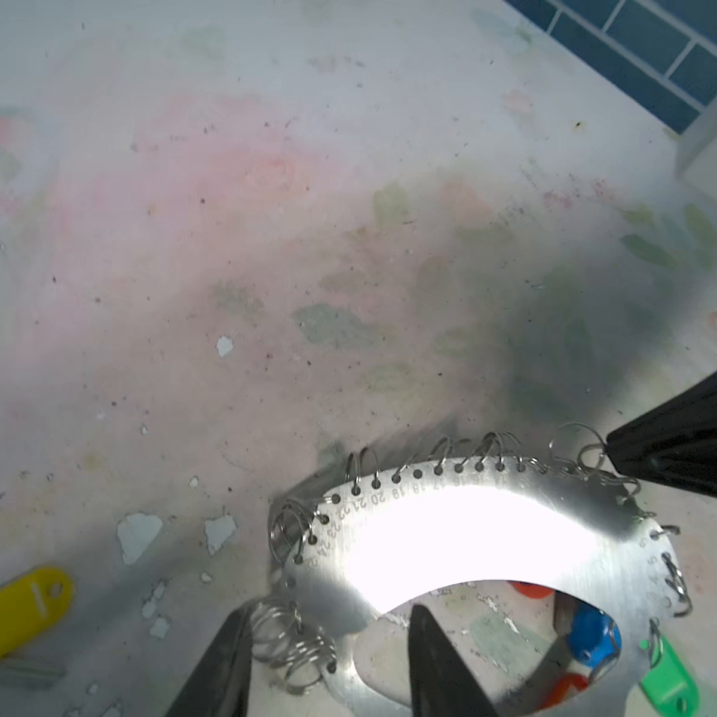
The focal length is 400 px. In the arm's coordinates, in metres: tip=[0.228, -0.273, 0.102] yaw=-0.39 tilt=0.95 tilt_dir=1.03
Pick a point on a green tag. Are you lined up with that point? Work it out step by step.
Green tag: pixel (670, 685)
Where the gripper would land if lowered straight down: (279, 620)
Gap right in the image ≈ 0.184 m
Gap up in the image ≈ -0.027 m
Image right, in the arm's axes = (cos(yaw), sin(yaw)) = (cos(-0.39), sin(-0.39)) = (0.925, -0.380)
Image up, in the arm's axes = (-sin(yaw), cos(yaw)) = (0.380, 0.925)
Move = gap right × image right + gap up × image up = 0.184 × (0.925, -0.380) + (-0.027) × (0.380, 0.925) = (0.160, -0.095) m
Goal = tip + move = (0.228, -0.273) + (0.160, -0.095) = (0.388, -0.368) m
Length of the move = √(0.160² + (-0.095)²) = 0.186 m
Lined up (within 0.02 m)? 0.186 ≥ 0.02, so no
